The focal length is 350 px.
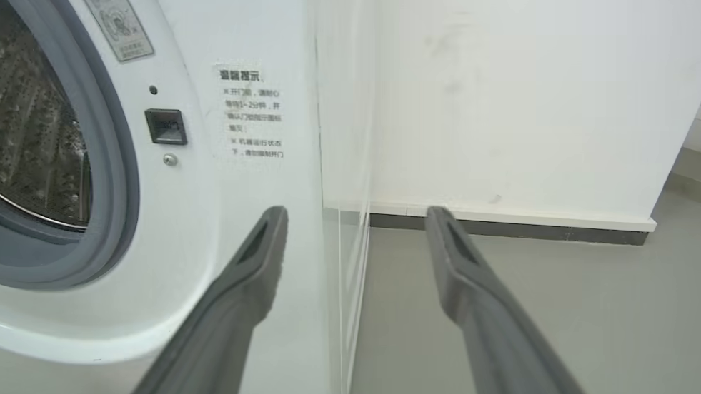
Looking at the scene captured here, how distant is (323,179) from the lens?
0.211 meters

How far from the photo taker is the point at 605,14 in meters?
0.633

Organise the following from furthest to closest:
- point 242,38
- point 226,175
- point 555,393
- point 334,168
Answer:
point 334,168 > point 226,175 > point 242,38 > point 555,393

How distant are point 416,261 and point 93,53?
732 millimetres

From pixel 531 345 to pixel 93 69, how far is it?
0.262 m

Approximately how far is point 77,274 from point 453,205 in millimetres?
753

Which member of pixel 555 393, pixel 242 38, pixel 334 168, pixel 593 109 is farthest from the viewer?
pixel 593 109

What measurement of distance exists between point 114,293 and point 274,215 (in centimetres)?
29.7

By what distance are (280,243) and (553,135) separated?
2.660ft

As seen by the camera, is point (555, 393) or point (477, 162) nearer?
point (555, 393)

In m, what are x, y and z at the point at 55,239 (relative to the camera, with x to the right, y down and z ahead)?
(-0.324, 0.047, 0.379)

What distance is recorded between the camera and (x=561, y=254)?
0.840 meters

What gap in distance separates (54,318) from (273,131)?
0.348 meters

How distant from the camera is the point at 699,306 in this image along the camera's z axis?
68.4 cm

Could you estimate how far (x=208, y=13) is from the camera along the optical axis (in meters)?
0.165

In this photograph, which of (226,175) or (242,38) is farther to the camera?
(226,175)

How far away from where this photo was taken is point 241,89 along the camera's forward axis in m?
0.182

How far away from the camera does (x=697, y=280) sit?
749mm

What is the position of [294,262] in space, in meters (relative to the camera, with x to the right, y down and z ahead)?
(-0.038, 0.044, 0.237)

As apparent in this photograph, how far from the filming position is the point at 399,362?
610 mm

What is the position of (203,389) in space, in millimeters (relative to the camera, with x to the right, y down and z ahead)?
(-26, 34, 61)

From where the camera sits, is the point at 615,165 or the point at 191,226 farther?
the point at 615,165

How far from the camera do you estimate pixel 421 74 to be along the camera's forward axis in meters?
0.740
